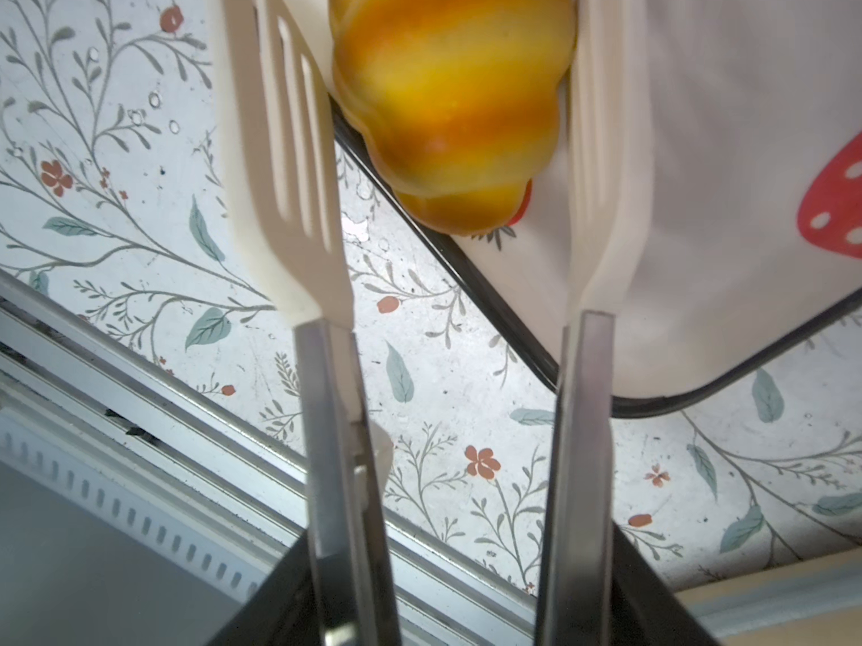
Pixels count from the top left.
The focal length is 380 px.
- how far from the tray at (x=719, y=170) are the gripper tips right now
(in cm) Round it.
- 13 centimeters
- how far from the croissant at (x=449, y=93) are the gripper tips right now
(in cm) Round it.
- 10 centimeters
